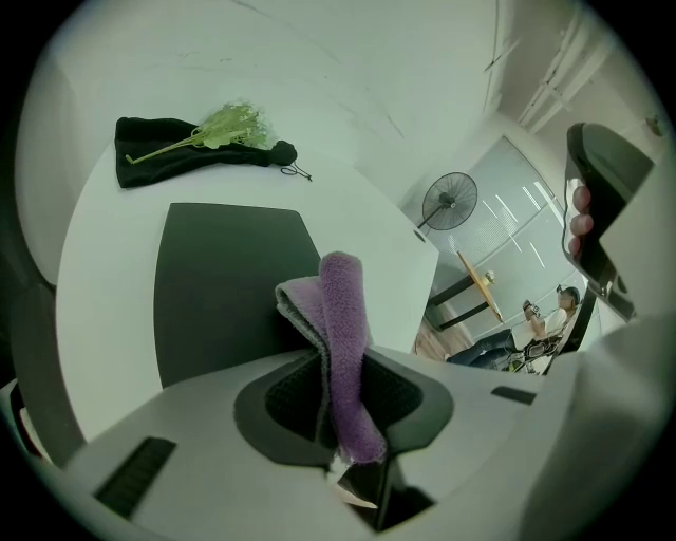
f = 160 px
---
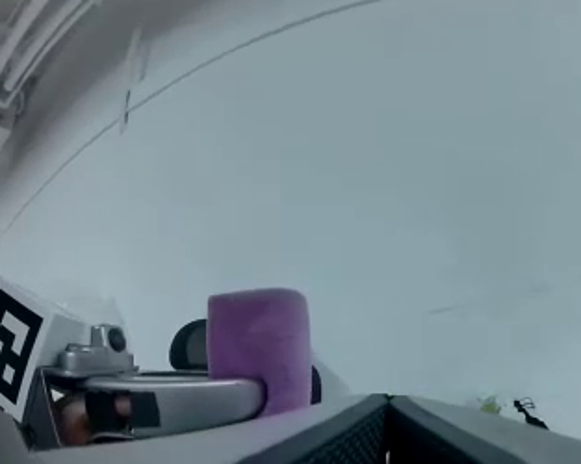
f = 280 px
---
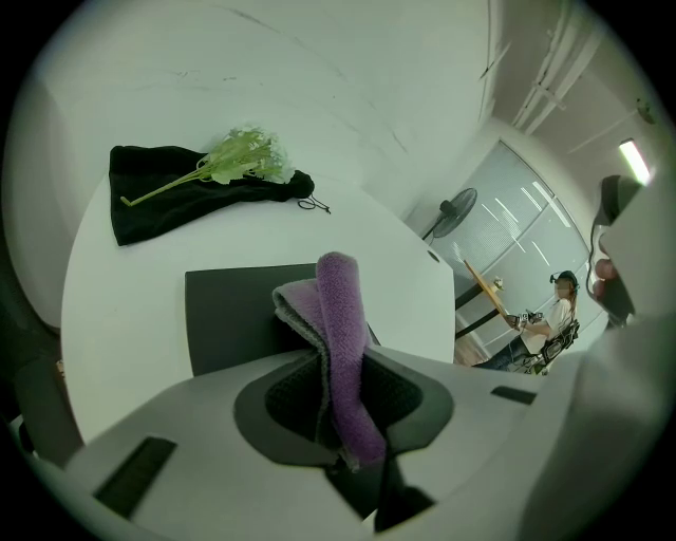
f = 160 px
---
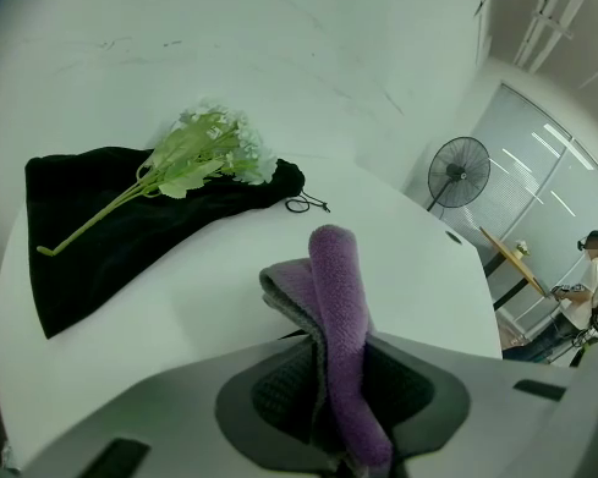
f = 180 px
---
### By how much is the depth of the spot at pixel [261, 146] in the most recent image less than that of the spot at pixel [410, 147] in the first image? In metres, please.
0.667 meters

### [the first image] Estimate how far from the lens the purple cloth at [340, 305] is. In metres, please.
~0.093 meters

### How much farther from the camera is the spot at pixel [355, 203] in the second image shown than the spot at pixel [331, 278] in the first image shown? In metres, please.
0.679 meters

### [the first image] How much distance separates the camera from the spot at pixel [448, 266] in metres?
~2.167 meters

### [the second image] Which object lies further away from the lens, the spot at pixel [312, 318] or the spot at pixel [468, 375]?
the spot at pixel [312, 318]

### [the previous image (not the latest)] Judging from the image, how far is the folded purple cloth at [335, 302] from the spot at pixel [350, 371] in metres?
~0.042 meters

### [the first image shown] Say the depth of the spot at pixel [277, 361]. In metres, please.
~0.075 meters

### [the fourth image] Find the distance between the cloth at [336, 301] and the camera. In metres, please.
~0.087 meters

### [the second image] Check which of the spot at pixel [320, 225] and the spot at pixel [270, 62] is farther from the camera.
the spot at pixel [270, 62]

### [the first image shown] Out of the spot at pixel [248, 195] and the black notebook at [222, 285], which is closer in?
the black notebook at [222, 285]

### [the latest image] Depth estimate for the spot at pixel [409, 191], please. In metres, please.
~1.963 meters

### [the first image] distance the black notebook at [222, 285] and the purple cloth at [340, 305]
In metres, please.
~0.088 meters

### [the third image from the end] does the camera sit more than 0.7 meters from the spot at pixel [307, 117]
yep

